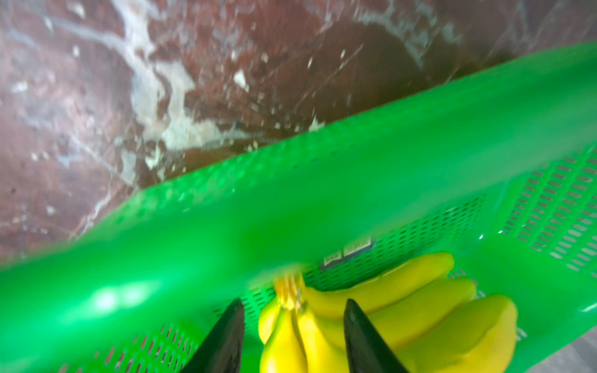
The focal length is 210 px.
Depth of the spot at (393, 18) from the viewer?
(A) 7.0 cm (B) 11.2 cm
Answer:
B
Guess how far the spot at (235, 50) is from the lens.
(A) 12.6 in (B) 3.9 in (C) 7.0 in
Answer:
B
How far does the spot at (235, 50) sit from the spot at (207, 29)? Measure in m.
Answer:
0.013 m
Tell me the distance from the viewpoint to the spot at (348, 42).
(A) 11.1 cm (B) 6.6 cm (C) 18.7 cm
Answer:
A
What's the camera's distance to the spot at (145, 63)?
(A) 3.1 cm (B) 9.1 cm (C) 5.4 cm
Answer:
B
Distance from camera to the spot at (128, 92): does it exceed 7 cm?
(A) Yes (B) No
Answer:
A
